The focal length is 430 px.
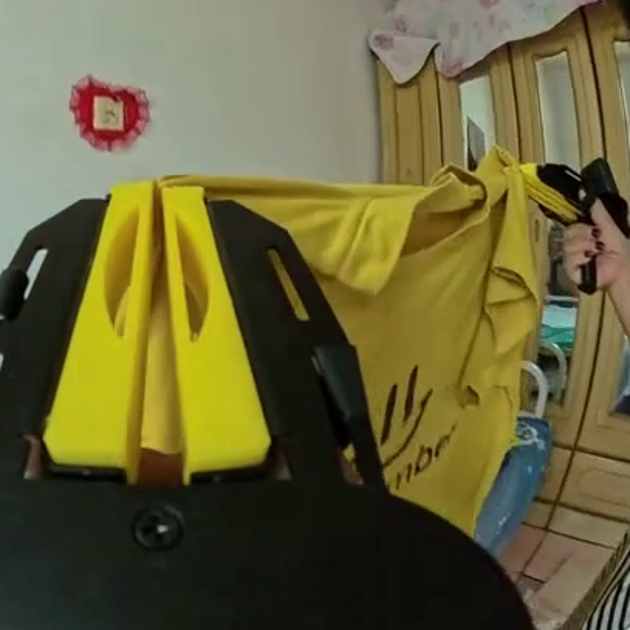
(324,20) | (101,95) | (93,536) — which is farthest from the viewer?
(324,20)

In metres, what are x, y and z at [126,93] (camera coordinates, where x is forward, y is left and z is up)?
(1.187, 0.589, 0.711)

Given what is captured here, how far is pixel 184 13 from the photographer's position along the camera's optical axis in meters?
1.26

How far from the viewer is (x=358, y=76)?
6.364 ft

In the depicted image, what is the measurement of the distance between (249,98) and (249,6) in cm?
39.9

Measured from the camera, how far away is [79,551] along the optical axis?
0.05m

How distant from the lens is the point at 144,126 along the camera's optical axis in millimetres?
1260

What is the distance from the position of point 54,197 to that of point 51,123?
0.24 metres

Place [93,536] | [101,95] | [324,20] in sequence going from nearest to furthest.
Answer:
[93,536] → [101,95] → [324,20]

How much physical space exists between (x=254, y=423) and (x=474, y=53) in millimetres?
2109

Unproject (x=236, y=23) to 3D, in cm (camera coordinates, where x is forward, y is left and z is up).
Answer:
(141.8, 24.5, 111.0)

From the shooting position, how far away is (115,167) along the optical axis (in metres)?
1.23

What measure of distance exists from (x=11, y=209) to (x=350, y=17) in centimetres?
181.2

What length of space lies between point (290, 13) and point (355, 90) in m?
0.50

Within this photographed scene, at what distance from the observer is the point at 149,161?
4.275ft

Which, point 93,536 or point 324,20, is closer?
point 93,536

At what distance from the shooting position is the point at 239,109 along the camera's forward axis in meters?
1.50

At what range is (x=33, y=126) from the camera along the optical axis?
3.314ft

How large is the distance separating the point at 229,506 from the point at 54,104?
4.588 ft

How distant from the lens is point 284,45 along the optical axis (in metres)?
1.59

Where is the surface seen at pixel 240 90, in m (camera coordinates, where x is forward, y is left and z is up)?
(1.488, 0.248, 0.840)
